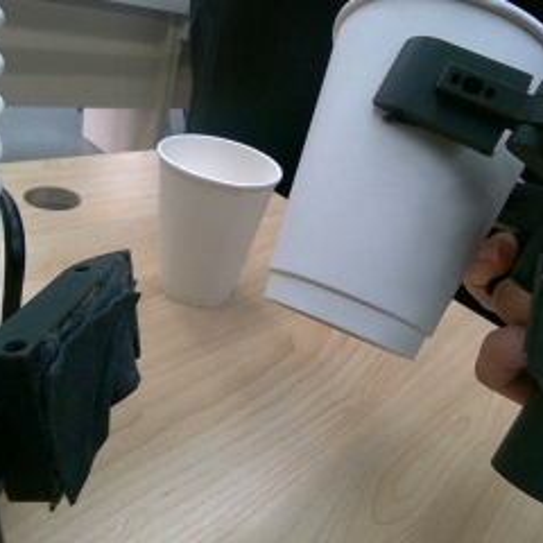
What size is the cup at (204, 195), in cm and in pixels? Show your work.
Actual span ≈ 12.5 cm
Endpoints: (165, 291), (227, 140)
Span in pixels = sqrt((227 - 165)^2 + (291 - 140)^2) = 163 px
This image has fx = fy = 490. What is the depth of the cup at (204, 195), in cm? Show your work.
Distance from the camera = focal length * actual span / span in pixels = 490 * 12.5 / 163 = 37.6 cm
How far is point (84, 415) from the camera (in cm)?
7.8
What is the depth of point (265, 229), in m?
0.522
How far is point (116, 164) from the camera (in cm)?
56.4
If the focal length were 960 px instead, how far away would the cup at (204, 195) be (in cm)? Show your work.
Distance from the camera = focal length * actual span / span in pixels = 960 * 12.5 / 163 = 73.6 cm
